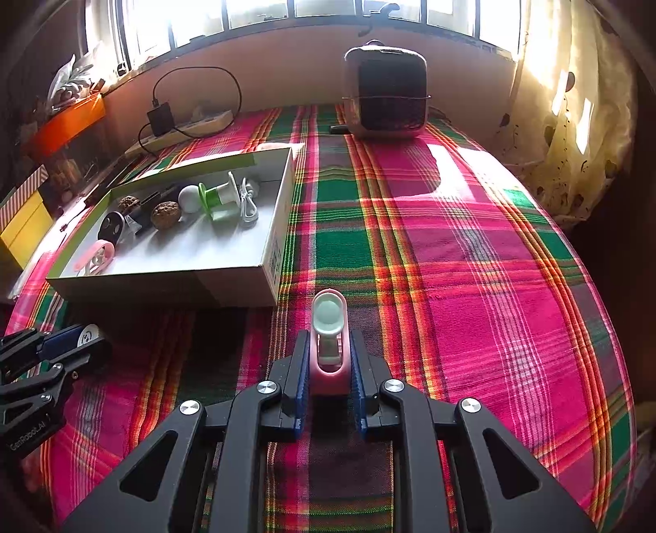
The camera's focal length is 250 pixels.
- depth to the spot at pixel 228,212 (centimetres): 20.7
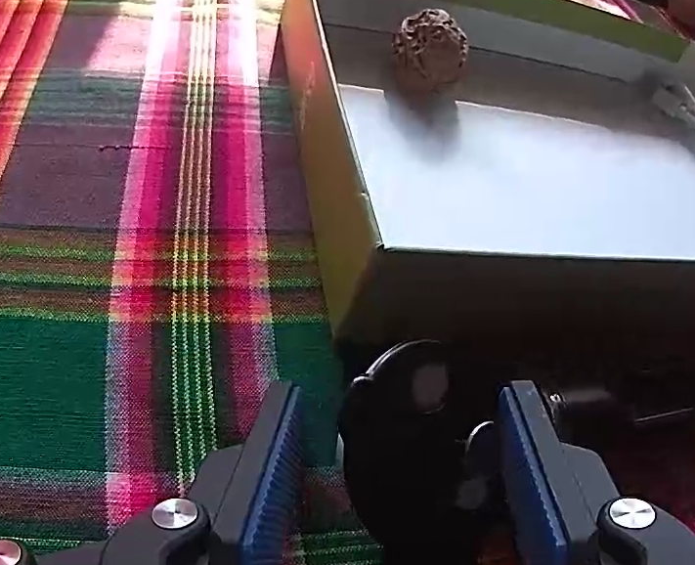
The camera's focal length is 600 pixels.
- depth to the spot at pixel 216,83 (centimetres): 19.2
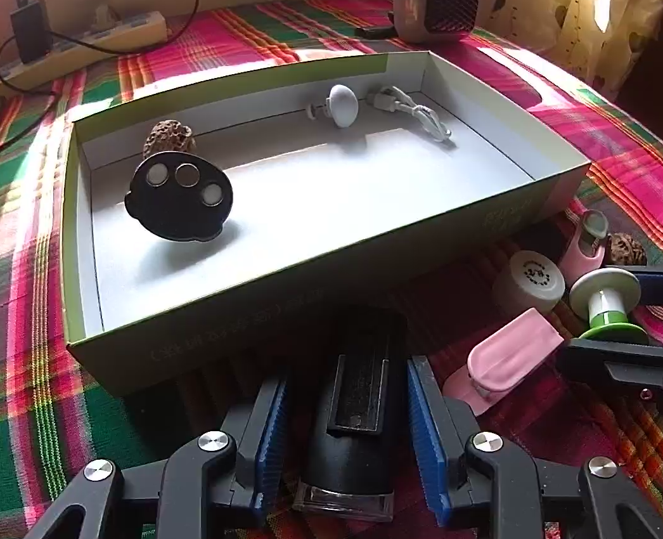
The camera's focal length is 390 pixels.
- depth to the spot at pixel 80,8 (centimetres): 34.2
